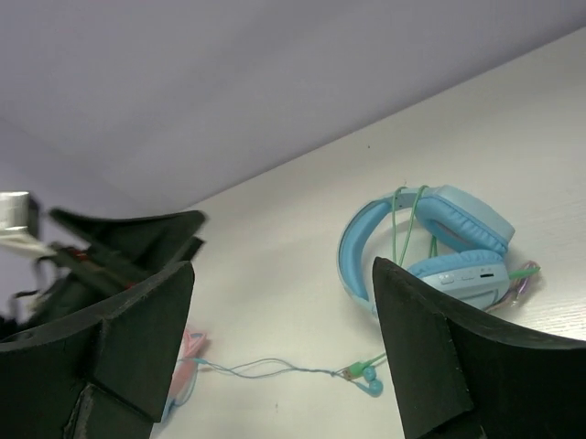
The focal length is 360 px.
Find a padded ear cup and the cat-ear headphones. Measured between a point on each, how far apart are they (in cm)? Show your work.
Padded ear cup: pixel (461, 230), depth ≈ 40.8 cm
Cat-ear headphones: pixel (472, 274), depth ≈ 37.4 cm
Gap in the image plane ≈ 4.5 cm
Depth gap = 40.8 - 37.4 = 3.4 cm
Distance = √(gap in the image plane² + depth gap²) = √(4.5² + 3.4²) = 5.6 cm
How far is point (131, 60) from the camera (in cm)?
65.9
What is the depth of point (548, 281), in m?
0.395
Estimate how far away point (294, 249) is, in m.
0.659
